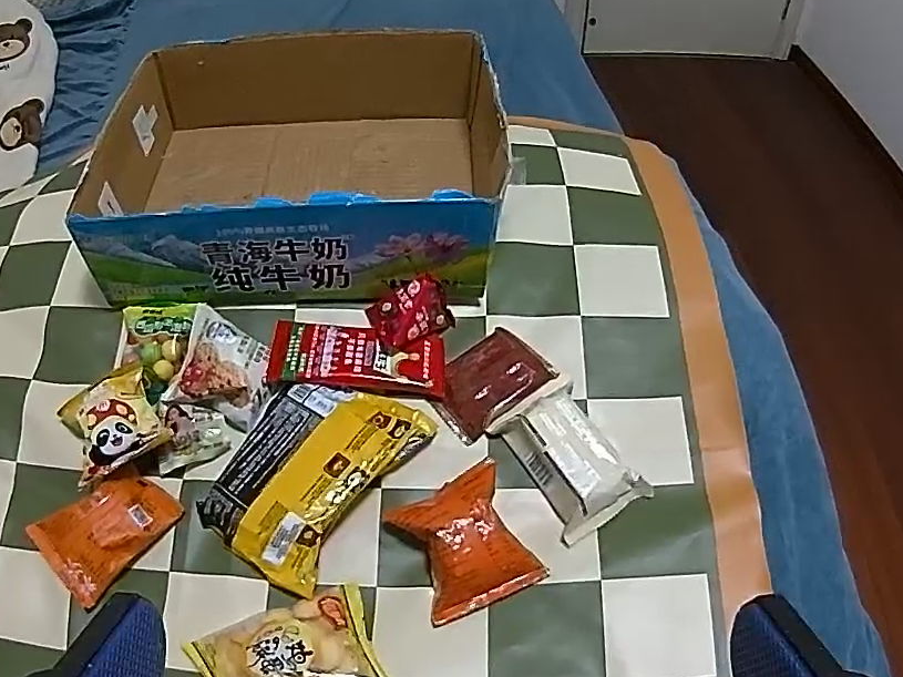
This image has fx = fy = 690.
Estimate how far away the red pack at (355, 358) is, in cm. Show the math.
Real size ≈ 13.6 cm
Edges: (270, 350), (444, 367)
Apparent size = √((444 − 270)² + (367 − 350)²) = 175 px
Distance = focal length × real size ÷ apparent size = 690 × 13.6 ÷ 175 = 53.6 cm
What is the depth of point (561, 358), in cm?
52.7
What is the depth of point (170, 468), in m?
0.49
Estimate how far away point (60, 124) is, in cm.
127.7
